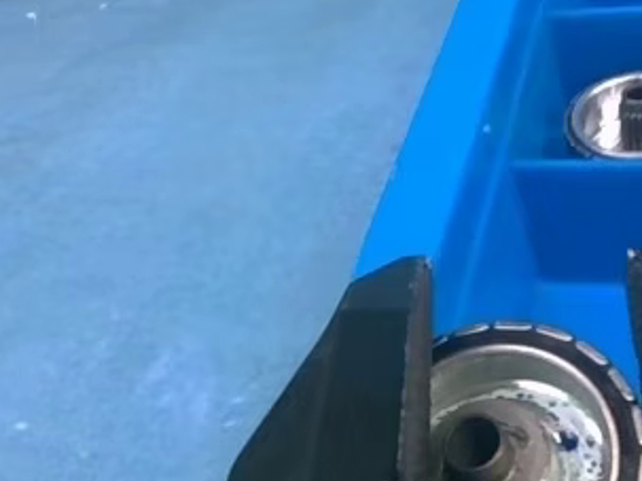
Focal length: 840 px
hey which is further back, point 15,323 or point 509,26 Point 15,323, it's more distant.
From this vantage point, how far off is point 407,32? I'd say 298 mm.
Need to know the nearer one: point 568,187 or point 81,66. That would be point 568,187.
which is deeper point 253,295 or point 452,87 The farther one is point 253,295.
